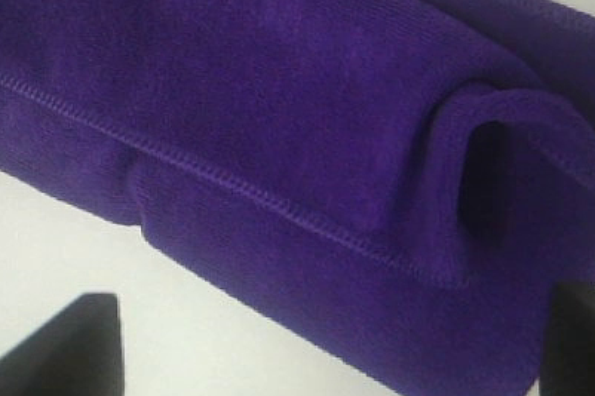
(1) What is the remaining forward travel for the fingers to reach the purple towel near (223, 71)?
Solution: 147 millimeters.
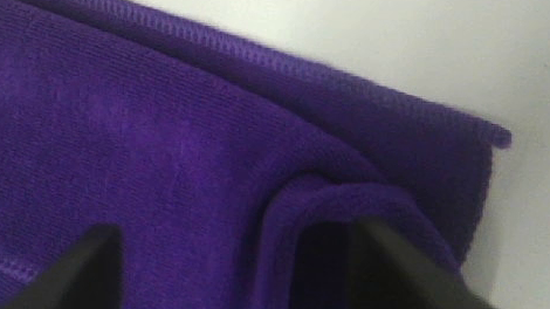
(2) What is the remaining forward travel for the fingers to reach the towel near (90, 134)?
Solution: 80 millimeters.
